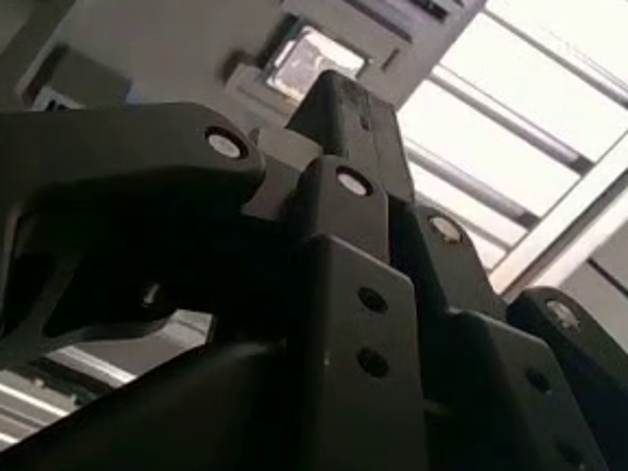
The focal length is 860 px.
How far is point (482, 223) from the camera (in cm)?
43.3
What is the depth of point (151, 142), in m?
0.103
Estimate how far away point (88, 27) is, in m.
0.370
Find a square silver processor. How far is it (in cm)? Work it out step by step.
Pixel: (306, 53)
Edges: (297, 101), (331, 40)
Size in pixels = √((331 - 297)² + (101 - 40)²) = 70 px
Actual size ≈ 3.1 cm
Depth = focal length × actual size / size in pixels = 860 × 3.1 / 70 = 38.1 cm
